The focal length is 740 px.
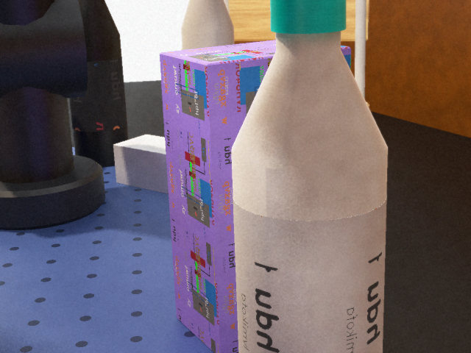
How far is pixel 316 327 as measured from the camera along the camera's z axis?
0.299m

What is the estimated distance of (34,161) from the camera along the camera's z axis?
636 millimetres

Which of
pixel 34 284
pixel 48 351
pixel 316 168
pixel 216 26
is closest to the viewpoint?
pixel 316 168

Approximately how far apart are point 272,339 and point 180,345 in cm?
14.3

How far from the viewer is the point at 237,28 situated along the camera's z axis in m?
2.081

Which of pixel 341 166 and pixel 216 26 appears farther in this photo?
pixel 216 26

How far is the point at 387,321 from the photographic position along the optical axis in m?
1.793

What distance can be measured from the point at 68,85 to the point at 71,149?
0.066m

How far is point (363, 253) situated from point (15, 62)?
0.400 metres

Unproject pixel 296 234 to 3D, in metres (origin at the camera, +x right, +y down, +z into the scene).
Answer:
(0.024, 0.022, 0.288)

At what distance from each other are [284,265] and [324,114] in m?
0.062

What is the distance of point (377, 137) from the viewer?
0.970 feet

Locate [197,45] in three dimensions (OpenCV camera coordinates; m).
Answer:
(-0.042, -0.144, 0.814)

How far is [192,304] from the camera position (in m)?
0.442

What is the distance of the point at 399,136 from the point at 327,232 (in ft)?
10.788

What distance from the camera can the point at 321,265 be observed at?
0.291 m

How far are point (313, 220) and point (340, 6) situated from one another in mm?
83

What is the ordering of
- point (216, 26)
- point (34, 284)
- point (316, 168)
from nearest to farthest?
1. point (316, 168)
2. point (34, 284)
3. point (216, 26)

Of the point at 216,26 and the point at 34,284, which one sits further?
the point at 216,26

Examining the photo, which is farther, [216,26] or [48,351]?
[216,26]

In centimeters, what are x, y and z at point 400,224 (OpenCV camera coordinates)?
(53.6, 15.6, 240.2)

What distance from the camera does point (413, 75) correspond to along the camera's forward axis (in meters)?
3.679

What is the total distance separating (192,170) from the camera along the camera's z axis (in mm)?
409
